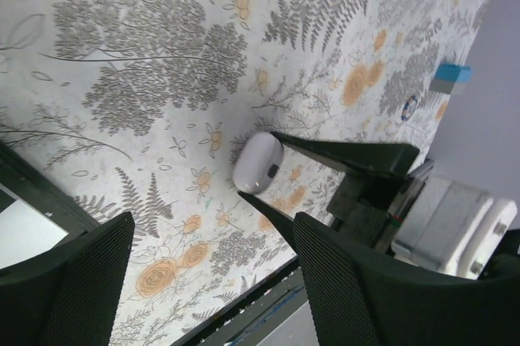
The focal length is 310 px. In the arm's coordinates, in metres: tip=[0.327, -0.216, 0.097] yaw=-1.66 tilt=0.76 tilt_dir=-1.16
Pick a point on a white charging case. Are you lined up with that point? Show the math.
White charging case: at (259, 161)
Going straight down, the gripper lands at: (134, 154)
Gap right in the picture ≈ 0.095 m
Gap up in the picture ≈ -0.028 m
Picture right, in the arm's axes = (cos(yaw), sin(yaw)) = (cos(-1.66), sin(-1.66)) = (-0.089, -0.996)
Picture up, in the arm's axes = (-sin(yaw), cos(yaw)) = (0.996, -0.089)
Move = gap right · picture right + gap up · picture up = 0.095 · (-0.089, -0.996) + (-0.028) · (0.996, -0.089) = (-0.036, -0.092) m
Goal = tip + move = (0.327, -0.216) + (-0.036, -0.092) = (0.291, -0.308) m
Distance to move = √((-0.036)² + (-0.092)²) = 0.099 m
Lined up (within 0.02 m)? 0.099 ≥ 0.02, so no
